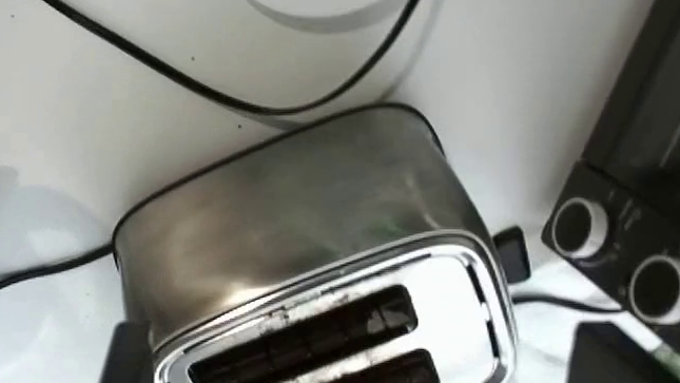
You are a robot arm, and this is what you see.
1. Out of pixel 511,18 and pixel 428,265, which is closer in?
Pixel 428,265.
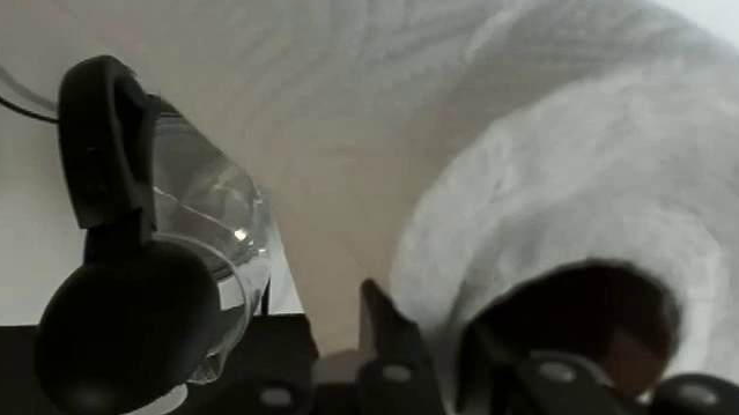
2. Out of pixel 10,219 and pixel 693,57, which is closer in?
Pixel 693,57.
